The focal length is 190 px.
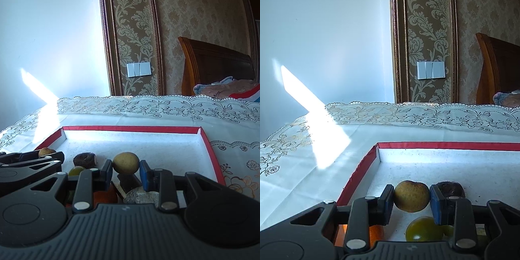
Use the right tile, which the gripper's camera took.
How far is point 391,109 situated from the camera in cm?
58.8

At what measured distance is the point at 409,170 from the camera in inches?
10.61

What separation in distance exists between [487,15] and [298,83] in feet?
4.23

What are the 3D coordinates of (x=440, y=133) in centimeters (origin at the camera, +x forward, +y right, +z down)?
(38.7, 10.6, 0.8)

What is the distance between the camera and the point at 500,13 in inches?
42.59

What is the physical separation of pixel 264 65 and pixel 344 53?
366 millimetres

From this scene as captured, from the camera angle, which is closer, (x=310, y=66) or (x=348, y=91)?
(x=310, y=66)

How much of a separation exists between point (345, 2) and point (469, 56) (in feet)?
2.65

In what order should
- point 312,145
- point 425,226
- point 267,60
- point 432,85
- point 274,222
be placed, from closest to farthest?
point 425,226
point 274,222
point 312,145
point 267,60
point 432,85

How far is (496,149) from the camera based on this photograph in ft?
0.84

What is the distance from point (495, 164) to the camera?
256 millimetres

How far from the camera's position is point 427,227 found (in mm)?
141

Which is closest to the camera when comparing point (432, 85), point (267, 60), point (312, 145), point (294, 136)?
point (312, 145)

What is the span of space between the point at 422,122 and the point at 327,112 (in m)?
0.34

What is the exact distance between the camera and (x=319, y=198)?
229 mm

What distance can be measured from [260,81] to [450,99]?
98.2 centimetres

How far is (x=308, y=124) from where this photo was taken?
52.8cm

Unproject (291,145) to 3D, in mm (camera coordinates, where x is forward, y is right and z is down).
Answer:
(398, -233, 32)

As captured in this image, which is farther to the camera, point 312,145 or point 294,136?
point 294,136

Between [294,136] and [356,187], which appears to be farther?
[294,136]

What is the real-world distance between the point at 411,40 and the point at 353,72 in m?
0.31

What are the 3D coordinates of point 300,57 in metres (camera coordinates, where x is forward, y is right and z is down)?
(0.702, -0.390, -0.316)

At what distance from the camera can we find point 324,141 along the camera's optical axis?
40.4 centimetres
